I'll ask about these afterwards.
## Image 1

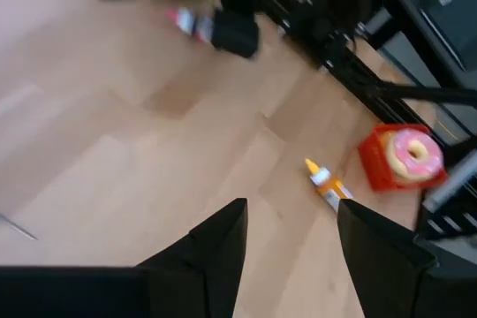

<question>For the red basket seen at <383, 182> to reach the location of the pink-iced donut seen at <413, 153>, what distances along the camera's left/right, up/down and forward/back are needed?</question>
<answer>right by 0.040m, up by 0.047m, back by 0.020m</answer>
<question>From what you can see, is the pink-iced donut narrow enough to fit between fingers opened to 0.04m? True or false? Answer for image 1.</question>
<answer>false</answer>
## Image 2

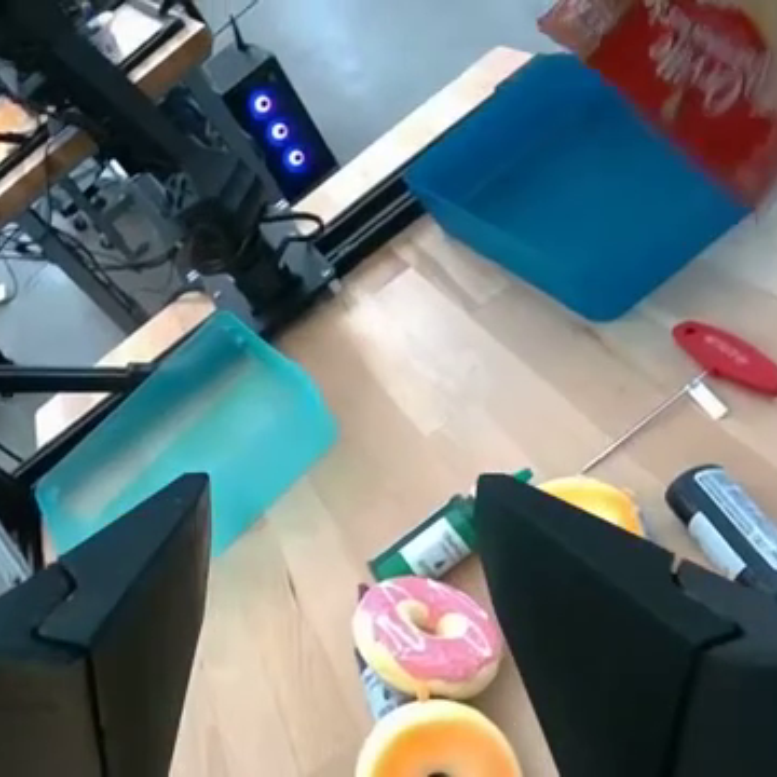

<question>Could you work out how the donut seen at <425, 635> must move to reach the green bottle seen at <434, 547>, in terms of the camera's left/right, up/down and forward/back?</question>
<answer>right by 0.018m, up by 0.034m, forward by 0.062m</answer>
